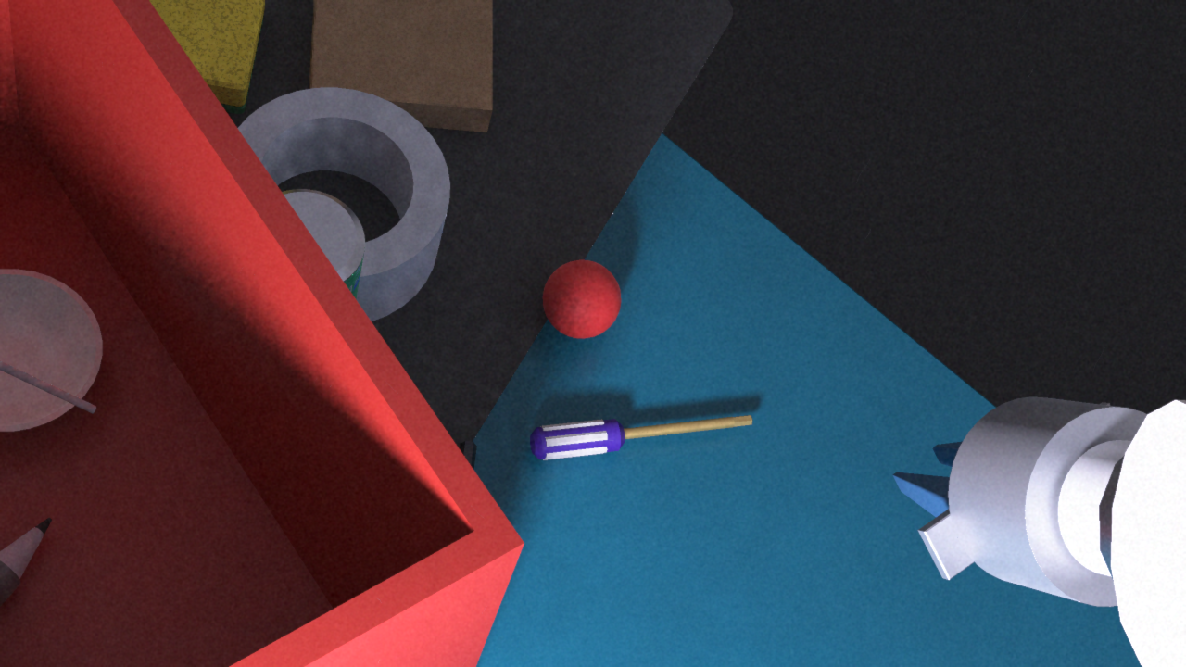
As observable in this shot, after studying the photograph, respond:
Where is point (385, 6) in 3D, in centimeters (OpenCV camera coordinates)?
(-11.2, -17.6, 110.5)

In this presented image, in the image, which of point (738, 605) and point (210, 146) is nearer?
point (210, 146)

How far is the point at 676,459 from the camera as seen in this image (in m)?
1.027

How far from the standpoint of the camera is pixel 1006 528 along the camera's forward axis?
77.4 centimetres

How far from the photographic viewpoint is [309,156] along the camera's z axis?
3.465 ft

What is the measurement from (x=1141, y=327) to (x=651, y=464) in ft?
3.771

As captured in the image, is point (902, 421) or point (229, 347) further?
point (902, 421)

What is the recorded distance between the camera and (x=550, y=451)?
1.002 meters

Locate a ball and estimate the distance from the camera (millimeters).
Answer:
(582,299), 1019 millimeters

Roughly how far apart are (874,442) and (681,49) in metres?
0.257

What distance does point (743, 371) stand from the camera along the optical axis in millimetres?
1060

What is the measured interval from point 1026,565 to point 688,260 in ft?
1.171

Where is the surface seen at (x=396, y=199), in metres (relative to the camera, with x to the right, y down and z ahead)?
(-0.102, -0.069, 1.062)

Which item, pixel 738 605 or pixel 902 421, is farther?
pixel 902 421

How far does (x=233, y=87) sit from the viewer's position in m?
1.059

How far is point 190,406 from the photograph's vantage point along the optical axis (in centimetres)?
98.7

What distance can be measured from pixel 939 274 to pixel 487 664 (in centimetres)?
116.5

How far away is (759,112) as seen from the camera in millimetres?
2090
